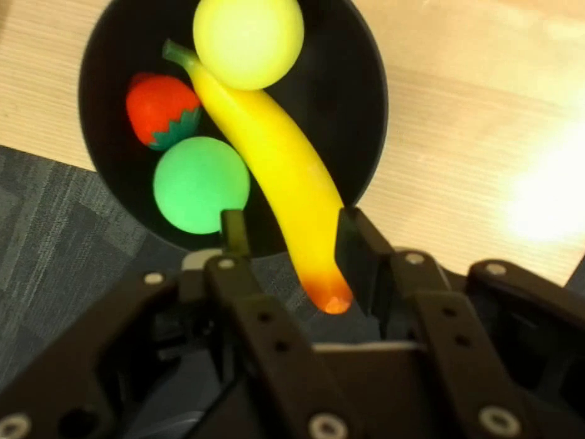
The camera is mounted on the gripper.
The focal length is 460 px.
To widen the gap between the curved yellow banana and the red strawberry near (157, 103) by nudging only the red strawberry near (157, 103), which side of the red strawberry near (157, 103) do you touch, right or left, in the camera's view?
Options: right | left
right
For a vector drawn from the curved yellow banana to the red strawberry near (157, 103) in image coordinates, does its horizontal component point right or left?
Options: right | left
left
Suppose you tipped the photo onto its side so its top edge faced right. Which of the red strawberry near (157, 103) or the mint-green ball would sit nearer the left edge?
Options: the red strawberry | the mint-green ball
the mint-green ball
